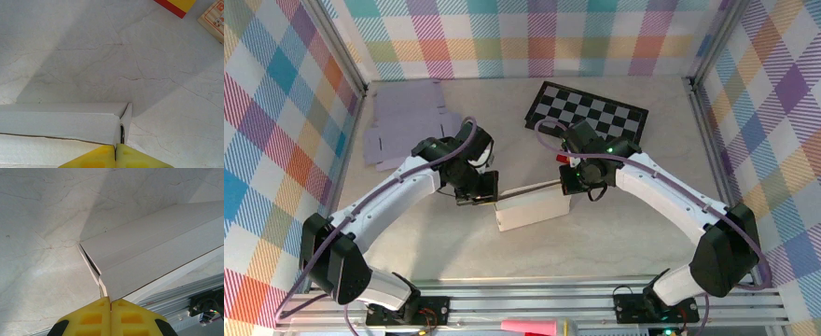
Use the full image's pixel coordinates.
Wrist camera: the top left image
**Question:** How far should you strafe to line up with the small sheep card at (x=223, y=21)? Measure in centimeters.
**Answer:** right 13.2 cm

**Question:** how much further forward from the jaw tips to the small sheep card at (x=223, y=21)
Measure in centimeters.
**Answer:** 13.6 cm

